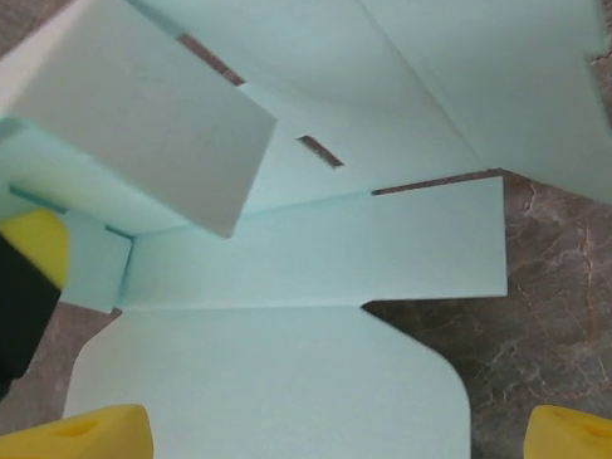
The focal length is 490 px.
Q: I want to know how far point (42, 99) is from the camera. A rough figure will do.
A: I'd say 3 inches.
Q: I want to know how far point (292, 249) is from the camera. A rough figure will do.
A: I'd say 8 inches.
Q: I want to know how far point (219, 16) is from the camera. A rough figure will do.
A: I'd say 4 inches.
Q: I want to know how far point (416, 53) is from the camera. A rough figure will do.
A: I'd say 4 inches.
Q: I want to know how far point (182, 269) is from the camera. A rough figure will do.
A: I'd say 9 inches.
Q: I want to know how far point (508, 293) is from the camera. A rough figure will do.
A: I'd say 7 inches.
